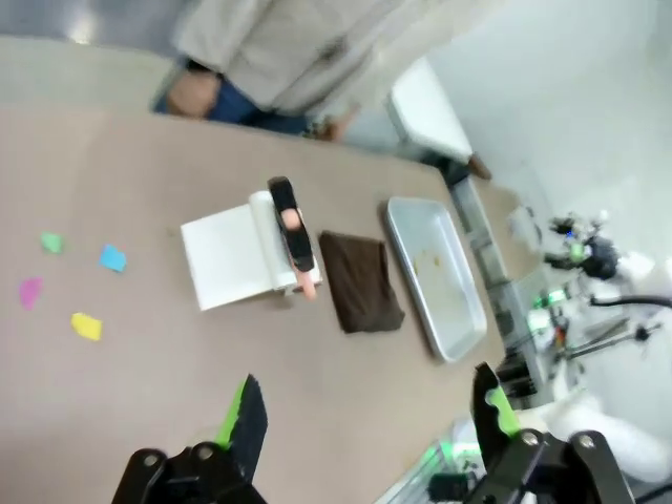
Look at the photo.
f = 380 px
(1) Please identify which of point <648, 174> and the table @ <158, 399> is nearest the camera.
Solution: the table @ <158, 399>
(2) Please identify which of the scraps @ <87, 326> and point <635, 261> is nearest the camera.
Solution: the scraps @ <87, 326>
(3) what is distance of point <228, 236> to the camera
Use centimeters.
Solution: about 41.5 cm
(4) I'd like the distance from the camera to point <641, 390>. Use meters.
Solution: about 2.707 m
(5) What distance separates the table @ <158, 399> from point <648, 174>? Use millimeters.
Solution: about 3989 mm
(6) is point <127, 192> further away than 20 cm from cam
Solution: yes
